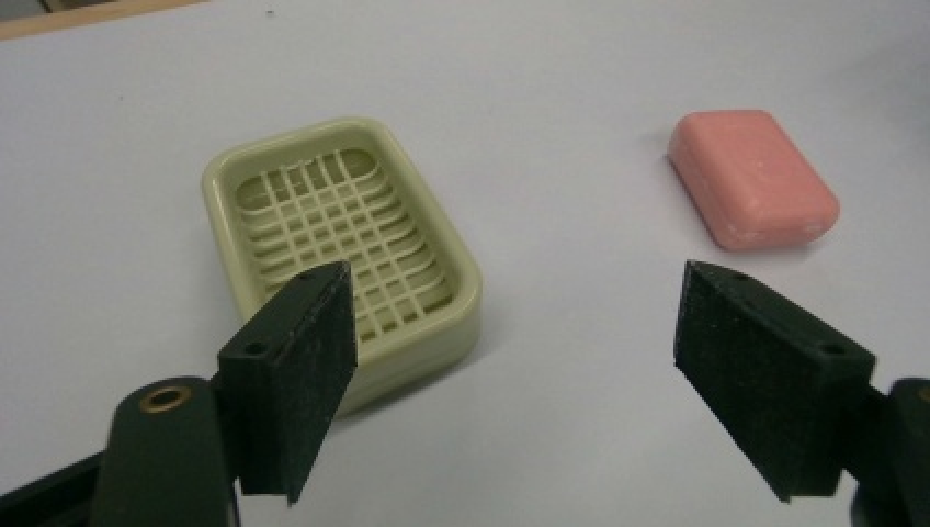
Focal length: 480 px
**Question:** Set the gripper width for the soap at column 753, row 174: how wide is it? Give it in centimetres.
**Answer:** 5.5

**Question:** Estimate the physical length of the soap at column 753, row 174 from the picture. Give it in centimetres.
**Answer:** 8.0

**Question:** Quick check: how far is the soap at column 753, row 174 from the dish at column 338, row 236? Give it in centimetres.
**Answer:** 19.4

